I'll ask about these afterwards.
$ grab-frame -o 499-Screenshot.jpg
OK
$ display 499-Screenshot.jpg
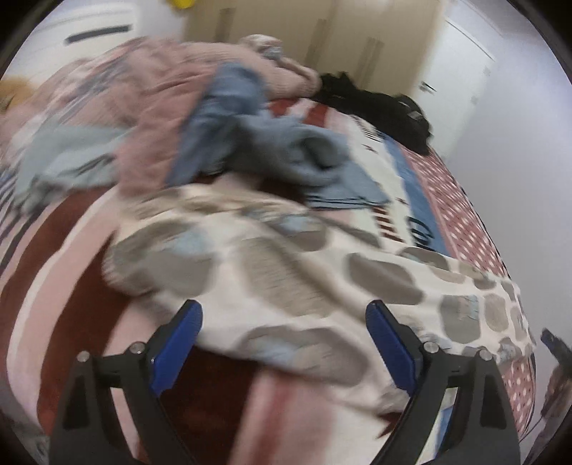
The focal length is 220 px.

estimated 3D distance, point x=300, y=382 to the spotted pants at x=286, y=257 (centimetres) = 11.7
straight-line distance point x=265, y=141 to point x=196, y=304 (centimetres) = 21.0
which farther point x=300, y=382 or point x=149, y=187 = point x=149, y=187
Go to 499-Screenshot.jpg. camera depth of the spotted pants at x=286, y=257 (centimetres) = 21.1
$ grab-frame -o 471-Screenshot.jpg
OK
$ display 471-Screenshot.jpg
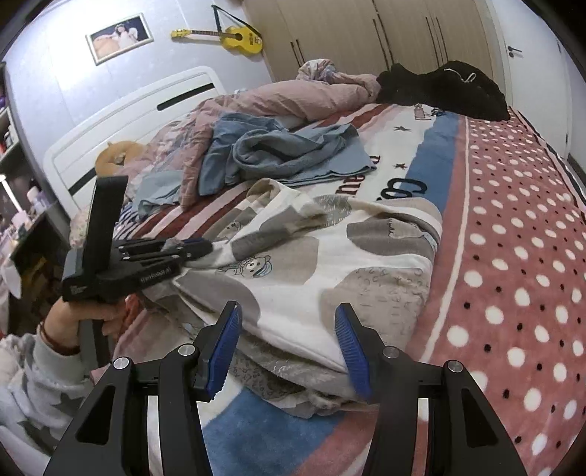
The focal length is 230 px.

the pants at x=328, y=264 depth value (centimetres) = 18.5
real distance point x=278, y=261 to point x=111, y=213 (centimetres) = 16.2
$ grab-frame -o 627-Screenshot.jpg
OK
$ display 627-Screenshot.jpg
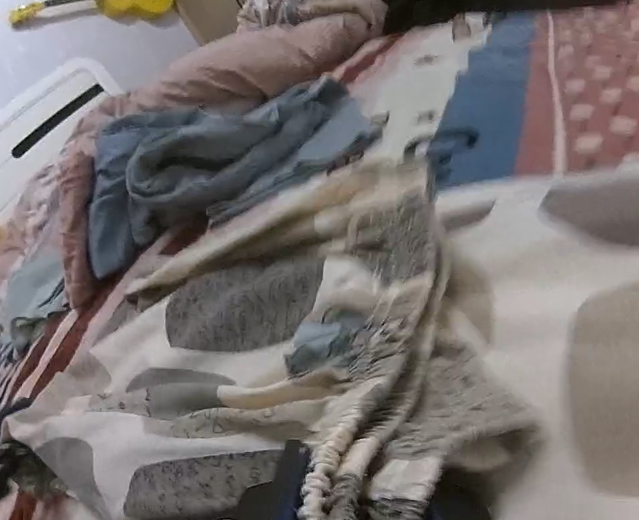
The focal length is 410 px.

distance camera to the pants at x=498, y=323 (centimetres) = 14.1
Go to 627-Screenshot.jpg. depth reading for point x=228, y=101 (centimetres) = 83.1
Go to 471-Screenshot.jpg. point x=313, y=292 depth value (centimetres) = 16.1
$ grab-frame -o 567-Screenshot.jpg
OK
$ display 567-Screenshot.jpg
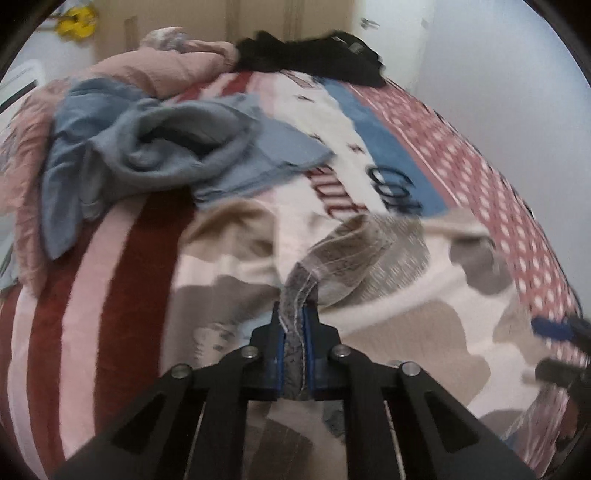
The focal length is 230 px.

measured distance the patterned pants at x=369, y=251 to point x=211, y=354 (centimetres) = 10.8
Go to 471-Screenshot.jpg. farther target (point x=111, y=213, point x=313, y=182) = point x=313, y=182
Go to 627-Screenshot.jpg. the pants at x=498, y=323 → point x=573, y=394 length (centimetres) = 4.2
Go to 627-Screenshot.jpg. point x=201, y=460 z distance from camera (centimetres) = 12.9
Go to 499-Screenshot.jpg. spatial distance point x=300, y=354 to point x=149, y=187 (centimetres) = 23.4
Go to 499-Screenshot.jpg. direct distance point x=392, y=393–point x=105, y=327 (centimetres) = 26.7
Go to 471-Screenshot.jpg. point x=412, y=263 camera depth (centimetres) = 15.4
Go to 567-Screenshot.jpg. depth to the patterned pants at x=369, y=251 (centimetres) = 12.0
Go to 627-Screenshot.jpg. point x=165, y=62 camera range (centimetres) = 201.5
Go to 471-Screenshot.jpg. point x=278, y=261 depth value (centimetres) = 21.2
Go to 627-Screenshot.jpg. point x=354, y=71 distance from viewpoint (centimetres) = 69.9
